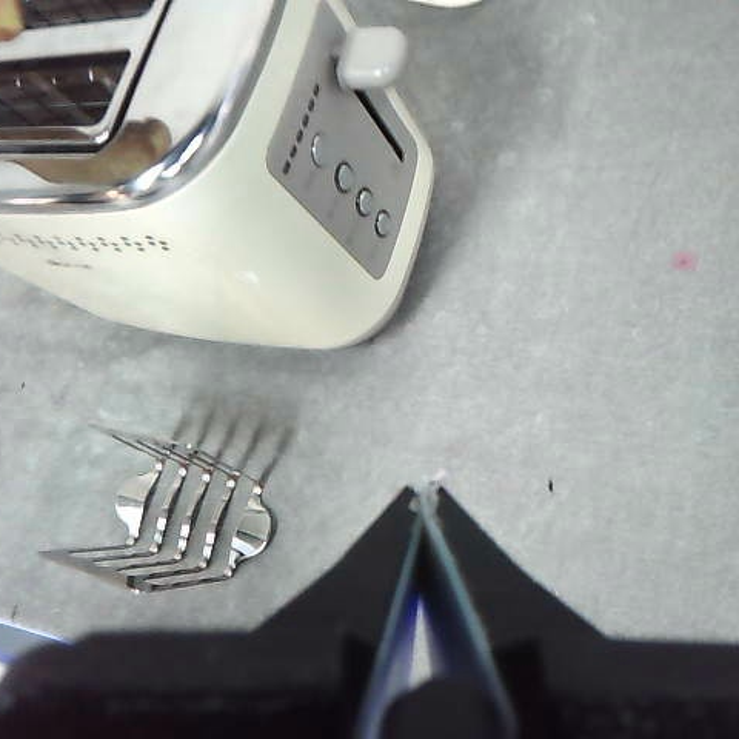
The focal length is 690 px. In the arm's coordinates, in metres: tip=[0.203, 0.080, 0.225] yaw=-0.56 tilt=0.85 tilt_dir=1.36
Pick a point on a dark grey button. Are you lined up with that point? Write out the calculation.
Dark grey button: at (384, 222)
Where the gripper would land if lowered straight down: (598, 604)
Offset right in the image ~ -0.082 m
Offset up in the image ~ 0.181 m
Image right, in the arm's axes = (cos(yaw), sin(yaw)) = (cos(-0.56), sin(-0.56)) = (0.847, -0.531)
Image up, in the arm's axes = (-sin(yaw), cos(yaw)) = (0.531, 0.847)
Move = offset right * image right + offset up * image up = -0.082 * (0.847, -0.531) + 0.181 * (0.531, 0.847) = (0.027, 0.197) m
New position = tip + move = (0.203, 0.080) + (0.027, 0.197) = (0.230, 0.277) m
Distance to move = sqrt(0.027**2 + 0.197**2) = 0.199 m
Lined up (within 0.02 m)? 0.199 >= 0.02, so no
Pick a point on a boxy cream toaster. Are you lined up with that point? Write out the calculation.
Boxy cream toaster: at (199, 168)
Where the gripper would land if lowered straight down: (598, 604)
Offset right in the image ~ -0.104 m
Offset up in the image ~ 0.136 m
Image right, in the arm's axes = (cos(yaw), sin(yaw)) = (cos(-0.56), sin(-0.56)) = (0.847, -0.531)
Image up, in the arm's axes = (-sin(yaw), cos(yaw)) = (0.531, 0.847)
Move = offset right * image right + offset up * image up = -0.104 * (0.847, -0.531) + 0.136 * (0.531, 0.847) = (-0.016, 0.170) m
New position = tip + move = (0.203, 0.080) + (-0.016, 0.170) = (0.187, 0.250) m
Distance to move = sqrt((-0.016)**2 + 0.170**2) = 0.171 m
Lined up (within 0.02 m)? 0.171 >= 0.02, so no
